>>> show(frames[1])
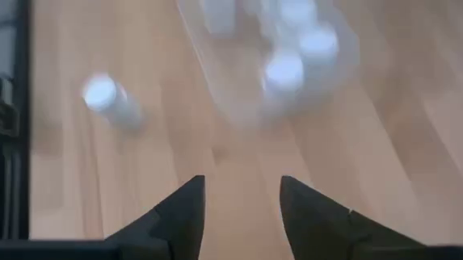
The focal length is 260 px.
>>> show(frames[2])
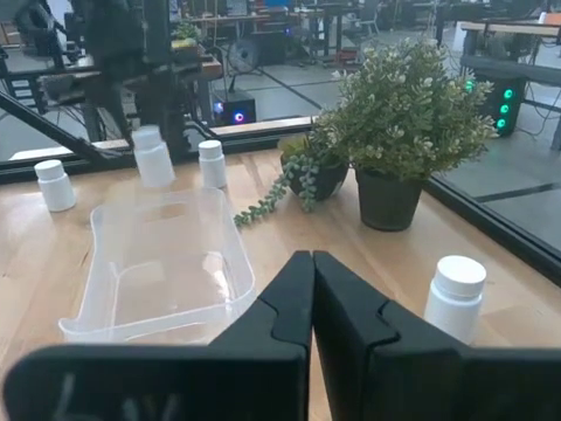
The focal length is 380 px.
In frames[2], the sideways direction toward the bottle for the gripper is right.
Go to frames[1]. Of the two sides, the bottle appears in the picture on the left.
